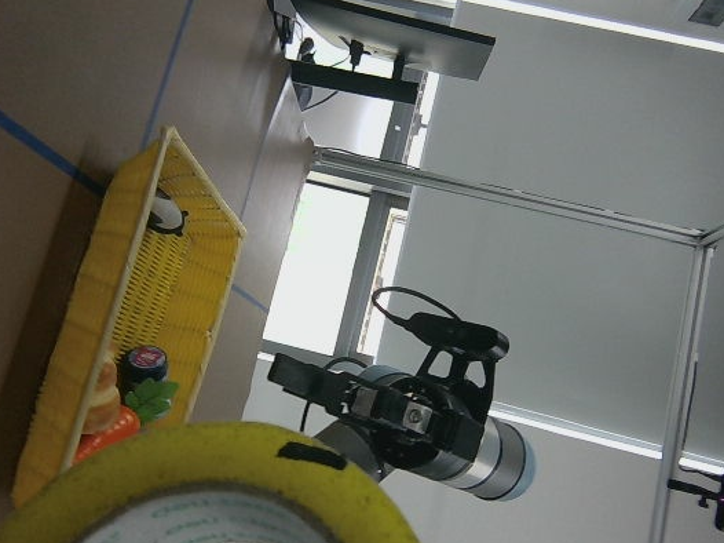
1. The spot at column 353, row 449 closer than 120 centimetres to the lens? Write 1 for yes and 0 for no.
1
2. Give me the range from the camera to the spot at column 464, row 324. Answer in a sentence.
The camera is 53.4 centimetres from the spot at column 464, row 324.
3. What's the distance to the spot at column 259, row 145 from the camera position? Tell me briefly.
Maybe 108.9 centimetres.
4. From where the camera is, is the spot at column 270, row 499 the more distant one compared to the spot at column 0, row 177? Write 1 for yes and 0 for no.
0
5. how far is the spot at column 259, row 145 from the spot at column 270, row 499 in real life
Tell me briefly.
About 98.4 centimetres.
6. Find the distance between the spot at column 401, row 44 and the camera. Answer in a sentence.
The spot at column 401, row 44 sits about 109.3 centimetres away.
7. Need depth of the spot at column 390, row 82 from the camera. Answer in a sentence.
It's 121.0 centimetres away.
